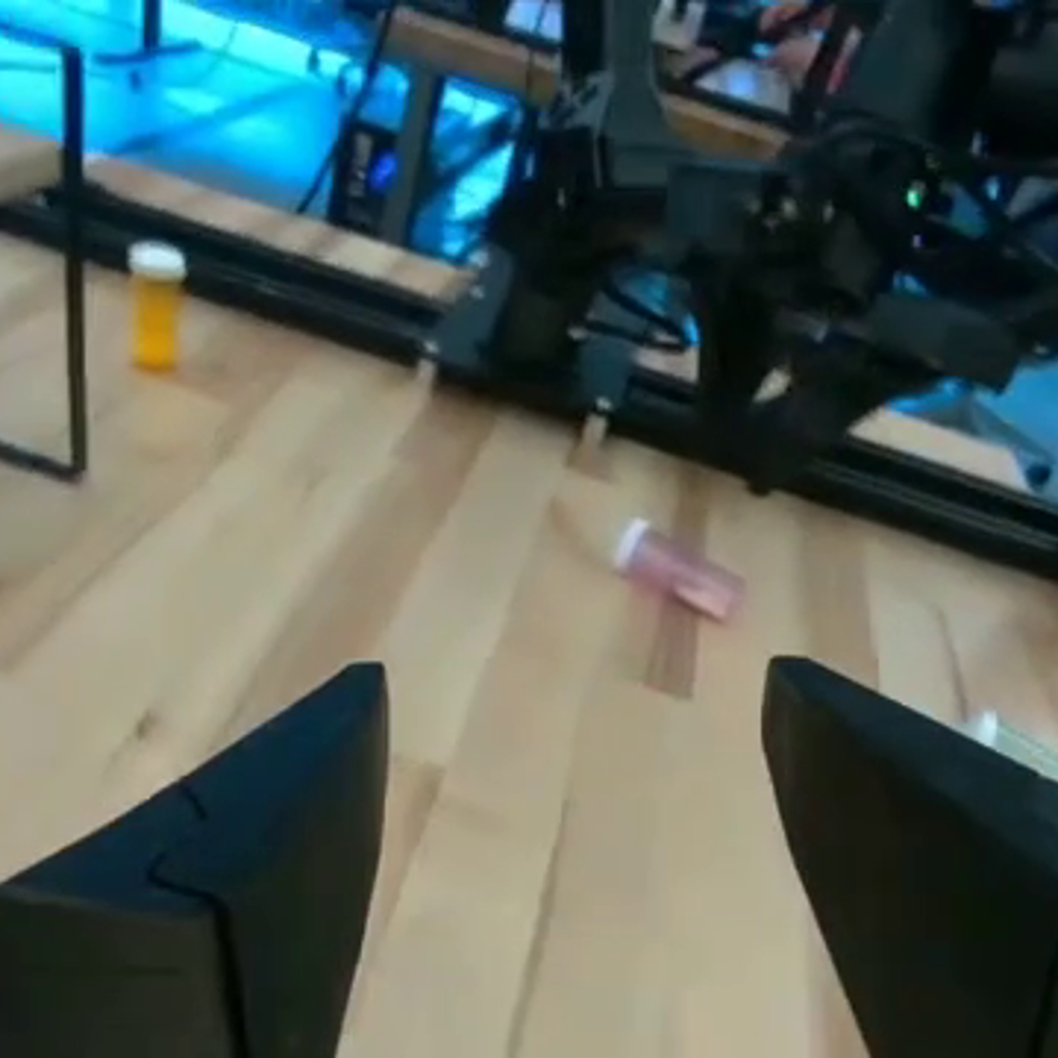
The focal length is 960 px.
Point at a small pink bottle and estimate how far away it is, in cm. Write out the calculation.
Position in the image: (659, 562)
Edges: (622, 539), (735, 608)
Span in the image = sqrt((735 - 622)^2 + (608 - 539)^2) = 132 px
Actual span ≈ 6.3 cm
Depth = focal length * actual span / span in the image = 960 * 6.3 / 132 = 45.8 cm
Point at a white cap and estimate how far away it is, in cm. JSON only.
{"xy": [157, 260], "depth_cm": 48.7}
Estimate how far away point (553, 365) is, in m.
0.581
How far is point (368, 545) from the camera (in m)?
0.441
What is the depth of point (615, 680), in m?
0.405
